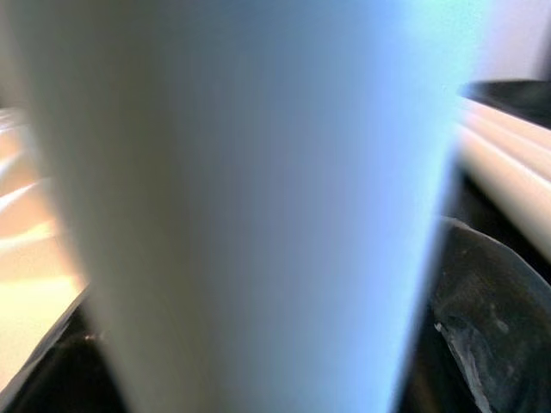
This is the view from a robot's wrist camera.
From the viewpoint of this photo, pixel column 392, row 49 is 0.042 metres away.
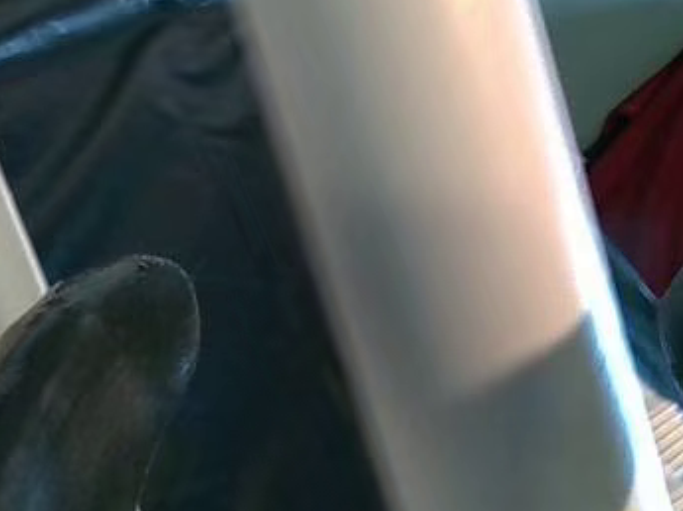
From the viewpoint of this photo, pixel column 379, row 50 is 0.093 metres away.
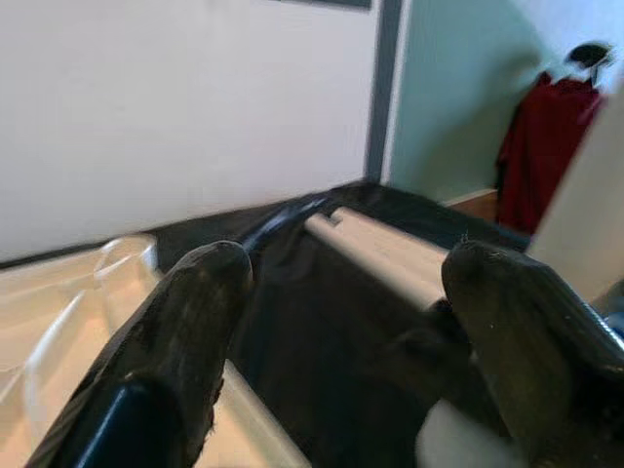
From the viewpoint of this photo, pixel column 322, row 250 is 0.549 metres away.
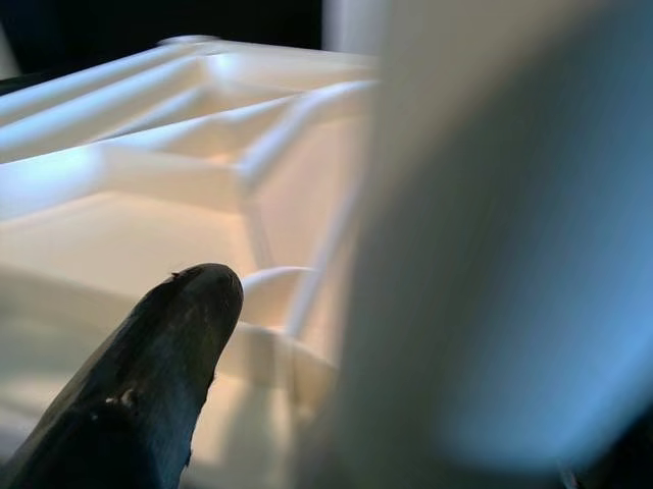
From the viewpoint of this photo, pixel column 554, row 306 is 0.070 metres away.
